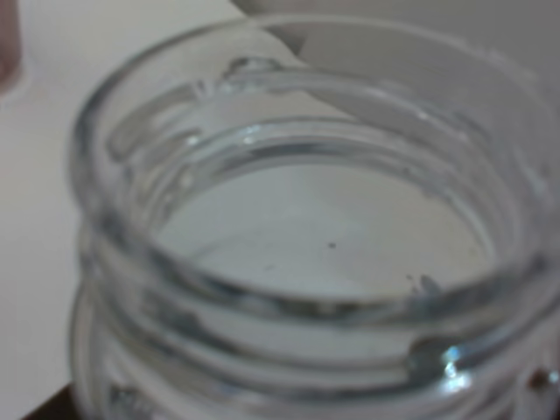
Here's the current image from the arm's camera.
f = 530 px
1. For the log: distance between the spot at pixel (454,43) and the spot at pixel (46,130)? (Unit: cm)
About 29.2 centimeters, straight-line.
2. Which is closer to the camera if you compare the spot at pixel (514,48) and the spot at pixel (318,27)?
The spot at pixel (514,48) is in front.
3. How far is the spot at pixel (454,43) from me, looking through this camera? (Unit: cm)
That's 38.1 centimeters.
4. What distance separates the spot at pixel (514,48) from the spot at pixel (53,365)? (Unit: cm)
roughly 34.6 centimeters
